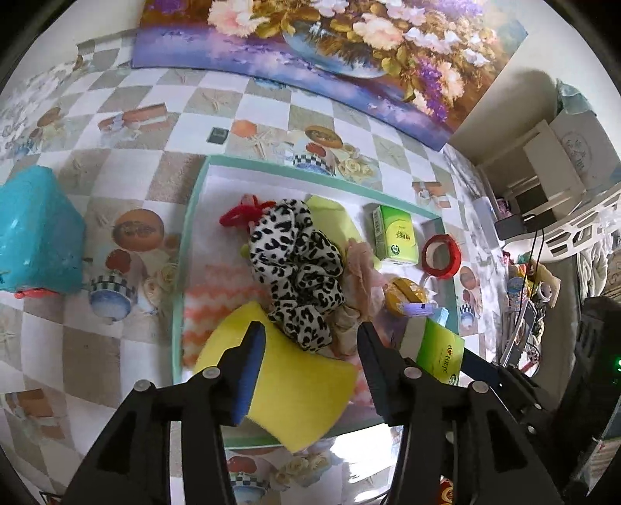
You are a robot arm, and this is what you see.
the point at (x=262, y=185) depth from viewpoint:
22.1 centimeters.
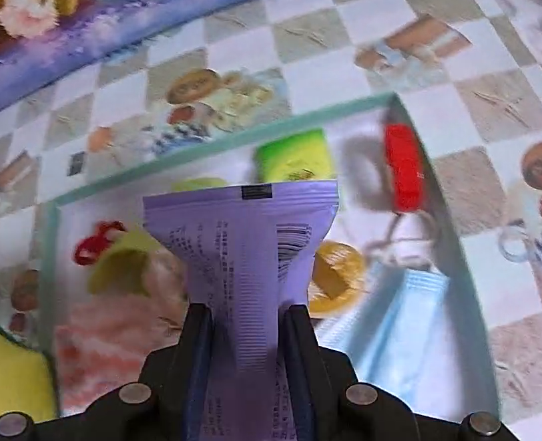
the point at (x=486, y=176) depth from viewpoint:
25.8 centimeters.
